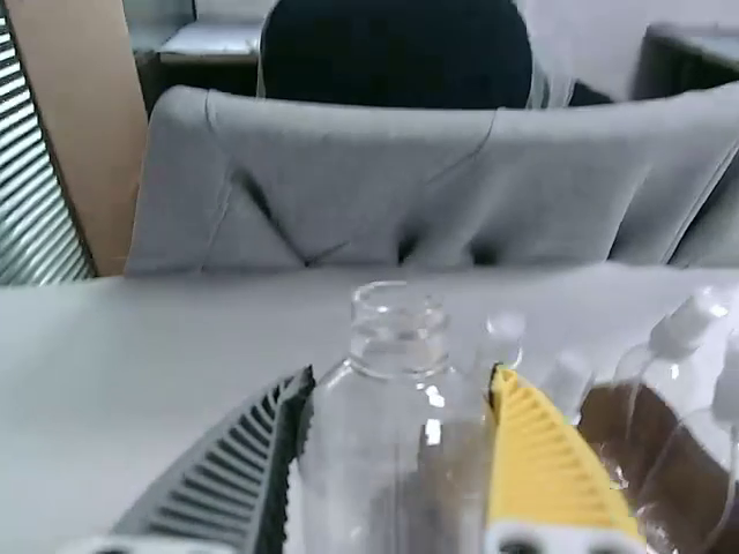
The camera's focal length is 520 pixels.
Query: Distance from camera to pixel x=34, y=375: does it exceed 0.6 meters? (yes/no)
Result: No
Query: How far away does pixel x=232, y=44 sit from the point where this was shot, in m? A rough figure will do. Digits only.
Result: 1.14
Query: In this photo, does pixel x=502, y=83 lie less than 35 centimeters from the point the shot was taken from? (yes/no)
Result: No
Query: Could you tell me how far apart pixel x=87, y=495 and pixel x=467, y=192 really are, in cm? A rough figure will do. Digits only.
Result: 31
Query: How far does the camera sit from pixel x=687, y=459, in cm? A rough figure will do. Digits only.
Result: 28
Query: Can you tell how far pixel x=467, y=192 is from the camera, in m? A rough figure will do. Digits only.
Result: 0.36
